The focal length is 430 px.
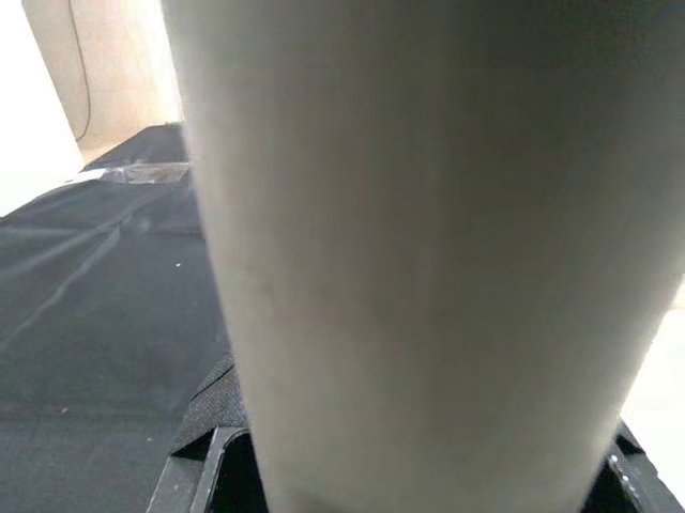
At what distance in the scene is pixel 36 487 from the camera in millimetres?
195

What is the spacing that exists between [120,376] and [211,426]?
0.219m

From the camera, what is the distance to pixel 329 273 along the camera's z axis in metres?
0.044

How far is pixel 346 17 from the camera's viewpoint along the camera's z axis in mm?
34

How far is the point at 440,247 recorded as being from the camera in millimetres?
41

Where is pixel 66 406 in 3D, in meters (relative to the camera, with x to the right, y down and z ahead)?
(-0.148, 0.083, 0.232)

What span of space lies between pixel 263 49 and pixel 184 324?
276mm

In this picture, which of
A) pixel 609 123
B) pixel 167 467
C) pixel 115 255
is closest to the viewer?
pixel 609 123

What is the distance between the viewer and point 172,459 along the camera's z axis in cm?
6.1

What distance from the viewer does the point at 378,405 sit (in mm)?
51

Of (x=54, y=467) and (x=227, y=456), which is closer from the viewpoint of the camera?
(x=227, y=456)

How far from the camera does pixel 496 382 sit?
4.9cm

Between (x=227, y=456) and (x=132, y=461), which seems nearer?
(x=227, y=456)

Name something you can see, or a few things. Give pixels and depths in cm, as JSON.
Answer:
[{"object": "table leg", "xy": [417, 246], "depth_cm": 4.1}]

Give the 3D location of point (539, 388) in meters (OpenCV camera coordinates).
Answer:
(0.023, 0.016, 0.050)

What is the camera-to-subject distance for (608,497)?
6.2cm

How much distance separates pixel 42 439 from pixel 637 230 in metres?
0.266
